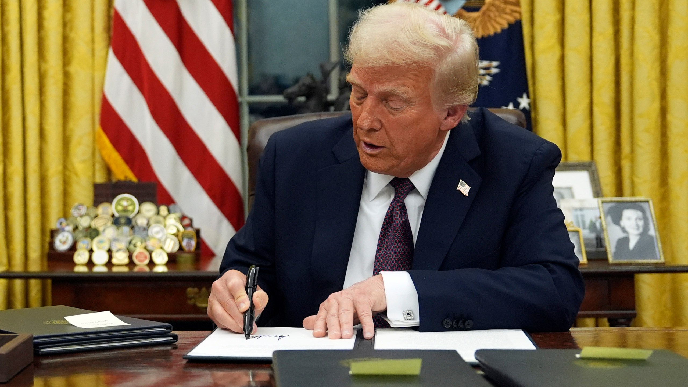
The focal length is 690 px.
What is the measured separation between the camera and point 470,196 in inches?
65.8

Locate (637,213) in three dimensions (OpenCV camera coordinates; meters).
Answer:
(1.15, 0.08, 2.72)

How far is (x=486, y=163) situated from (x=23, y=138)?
2.39 meters

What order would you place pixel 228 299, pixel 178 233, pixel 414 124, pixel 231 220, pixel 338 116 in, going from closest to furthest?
1. pixel 228 299
2. pixel 414 124
3. pixel 338 116
4. pixel 178 233
5. pixel 231 220

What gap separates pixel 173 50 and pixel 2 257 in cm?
124

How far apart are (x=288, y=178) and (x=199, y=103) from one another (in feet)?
5.46

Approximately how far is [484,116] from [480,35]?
1450 millimetres

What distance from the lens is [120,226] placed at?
2.84 metres

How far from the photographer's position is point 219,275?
2.03 m

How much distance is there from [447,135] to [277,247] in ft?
1.77

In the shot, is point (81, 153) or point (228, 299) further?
point (81, 153)

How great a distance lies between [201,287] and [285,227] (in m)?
0.94

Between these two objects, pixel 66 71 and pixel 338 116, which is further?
pixel 66 71

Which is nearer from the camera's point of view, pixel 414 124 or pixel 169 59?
pixel 414 124

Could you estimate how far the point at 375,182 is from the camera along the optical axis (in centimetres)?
176

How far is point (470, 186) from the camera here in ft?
5.54

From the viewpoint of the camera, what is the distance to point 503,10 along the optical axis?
126 inches

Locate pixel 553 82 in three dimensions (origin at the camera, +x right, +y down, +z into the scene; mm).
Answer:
(953, -503, 3146)

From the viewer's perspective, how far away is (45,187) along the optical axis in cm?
329

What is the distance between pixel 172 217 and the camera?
2.89 metres

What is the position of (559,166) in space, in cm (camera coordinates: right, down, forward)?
(91, -12, 293)

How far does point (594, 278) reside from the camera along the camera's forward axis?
248 centimetres

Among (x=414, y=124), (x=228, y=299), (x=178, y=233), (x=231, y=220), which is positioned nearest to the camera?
(x=228, y=299)
